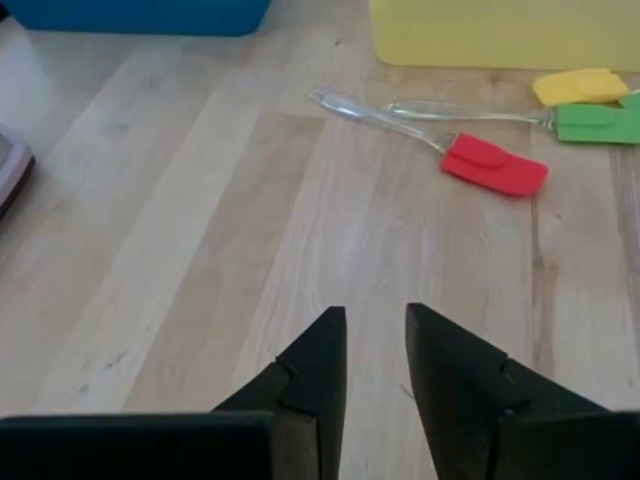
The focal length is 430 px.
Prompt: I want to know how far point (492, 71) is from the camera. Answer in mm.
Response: The z-distance from the camera to point (492, 71) is 328 mm.

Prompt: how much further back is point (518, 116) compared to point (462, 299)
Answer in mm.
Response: The depth gap between point (462, 299) and the farther point (518, 116) is 72 mm.

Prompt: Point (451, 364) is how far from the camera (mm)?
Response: The camera depth at point (451, 364) is 73 mm.

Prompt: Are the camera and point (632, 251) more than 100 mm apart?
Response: yes

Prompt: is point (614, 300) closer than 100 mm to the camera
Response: no

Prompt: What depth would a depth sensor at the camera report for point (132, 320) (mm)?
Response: The estimated depth of point (132, 320) from the camera is 237 mm.

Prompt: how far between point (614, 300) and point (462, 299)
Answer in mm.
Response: Point (462, 299) lies at a distance from point (614, 300) of about 78 mm.

